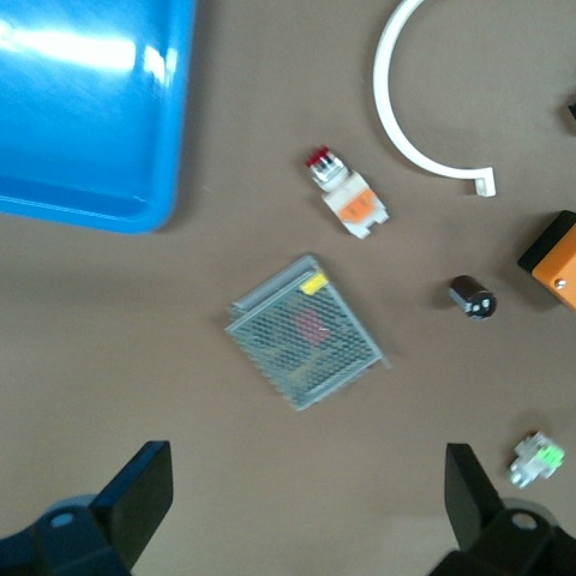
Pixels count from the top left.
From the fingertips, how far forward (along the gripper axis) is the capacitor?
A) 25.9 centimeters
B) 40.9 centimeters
A) 25.9 centimeters
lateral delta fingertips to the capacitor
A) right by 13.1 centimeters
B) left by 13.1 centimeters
A) right by 13.1 centimeters
